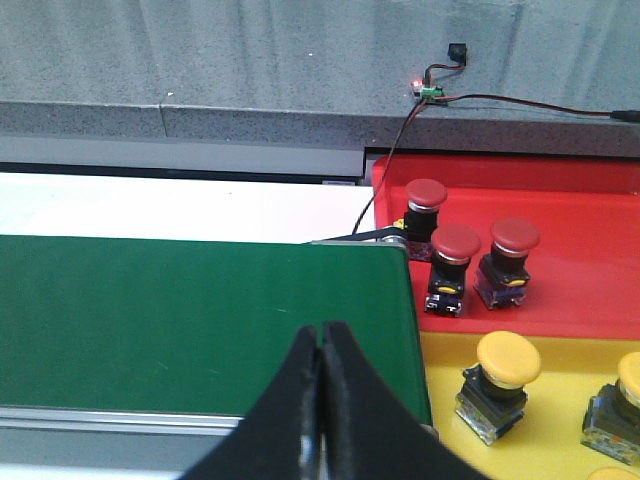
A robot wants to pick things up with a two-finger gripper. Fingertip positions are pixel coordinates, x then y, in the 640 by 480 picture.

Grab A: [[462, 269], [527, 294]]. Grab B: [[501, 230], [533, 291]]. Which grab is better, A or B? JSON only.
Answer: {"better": "B", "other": "slips"}

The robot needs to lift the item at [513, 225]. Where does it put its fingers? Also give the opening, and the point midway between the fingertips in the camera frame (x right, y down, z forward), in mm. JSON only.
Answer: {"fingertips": [[477, 246], [538, 270]], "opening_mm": 51, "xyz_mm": [159, 24, 412]}

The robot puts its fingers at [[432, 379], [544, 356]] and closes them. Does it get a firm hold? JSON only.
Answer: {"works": true}

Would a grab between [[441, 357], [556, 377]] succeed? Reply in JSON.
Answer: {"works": true}

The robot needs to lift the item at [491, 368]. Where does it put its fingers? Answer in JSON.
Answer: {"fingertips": [[454, 361], [546, 406]]}

